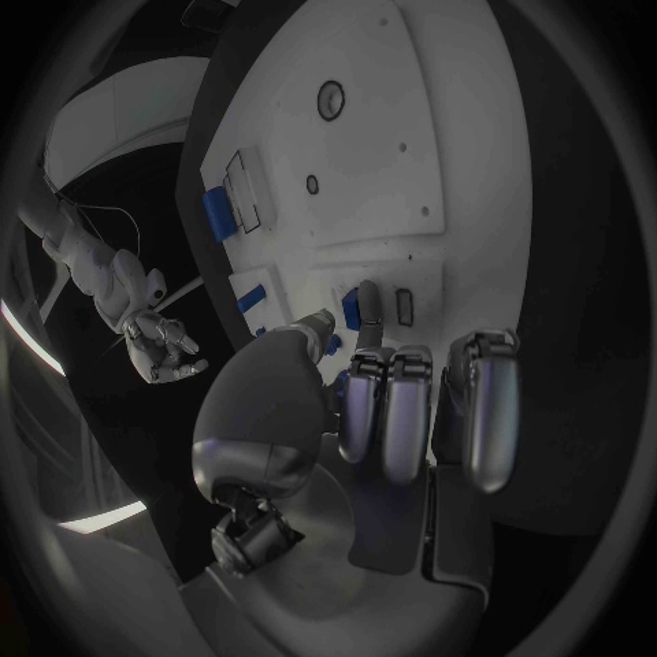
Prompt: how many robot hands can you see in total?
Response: two

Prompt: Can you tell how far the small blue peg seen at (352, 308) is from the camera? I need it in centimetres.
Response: 13.9

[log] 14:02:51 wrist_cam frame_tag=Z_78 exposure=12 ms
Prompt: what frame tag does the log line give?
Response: the frame tag is Z_78.

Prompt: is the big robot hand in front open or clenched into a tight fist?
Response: partly open

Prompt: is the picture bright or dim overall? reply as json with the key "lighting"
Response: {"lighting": "dim"}

